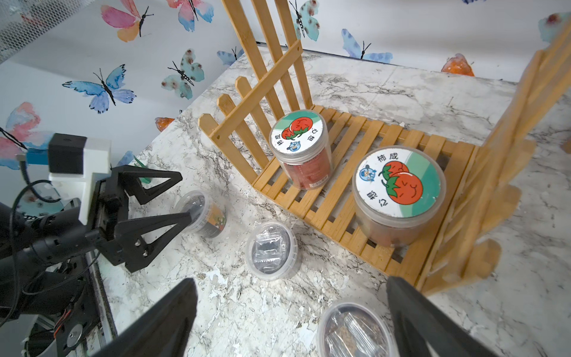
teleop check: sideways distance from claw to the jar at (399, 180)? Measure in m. Close to 0.111 m to the right.
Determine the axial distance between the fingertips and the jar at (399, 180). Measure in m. Something like 0.116 m.
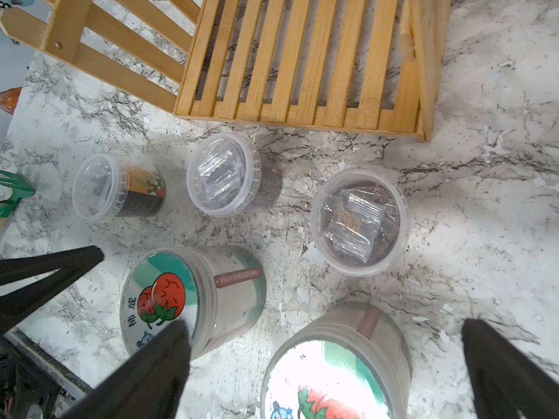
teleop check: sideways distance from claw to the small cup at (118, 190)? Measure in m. Close to 0.207 m to the left.
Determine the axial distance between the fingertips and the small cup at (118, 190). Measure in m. Something like 0.193 m.
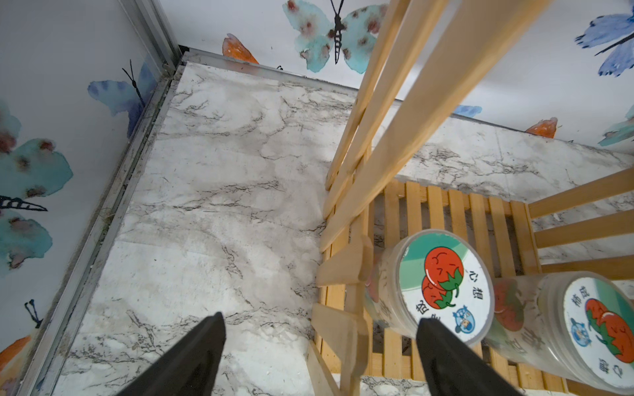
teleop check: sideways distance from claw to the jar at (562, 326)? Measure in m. Close to 0.191 m to the right.
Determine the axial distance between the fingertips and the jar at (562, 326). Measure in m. Something like 0.052 m.
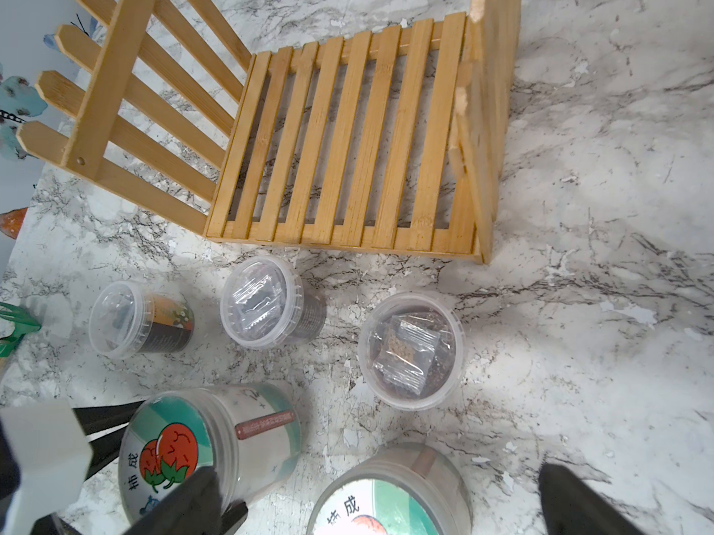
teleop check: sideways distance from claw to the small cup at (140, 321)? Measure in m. Close to 0.212 m to the left.
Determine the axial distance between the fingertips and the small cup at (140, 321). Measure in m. Something like 0.200 m.
